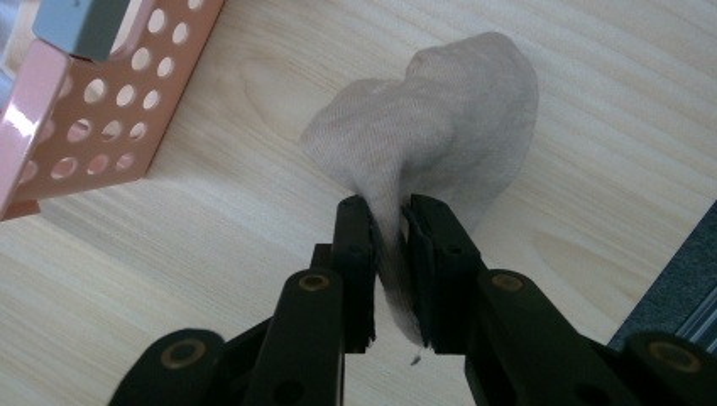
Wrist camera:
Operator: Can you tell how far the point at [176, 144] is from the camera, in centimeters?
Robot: The depth is 18.3 cm.
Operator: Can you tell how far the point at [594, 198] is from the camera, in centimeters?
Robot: The depth is 16.7 cm.
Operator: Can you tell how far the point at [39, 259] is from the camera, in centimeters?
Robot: The depth is 20.4 cm.
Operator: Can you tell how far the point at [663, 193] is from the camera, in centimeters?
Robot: The depth is 16.4 cm.
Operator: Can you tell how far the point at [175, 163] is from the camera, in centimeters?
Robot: The depth is 18.5 cm.
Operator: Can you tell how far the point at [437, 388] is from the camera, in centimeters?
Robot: The depth is 18.8 cm.
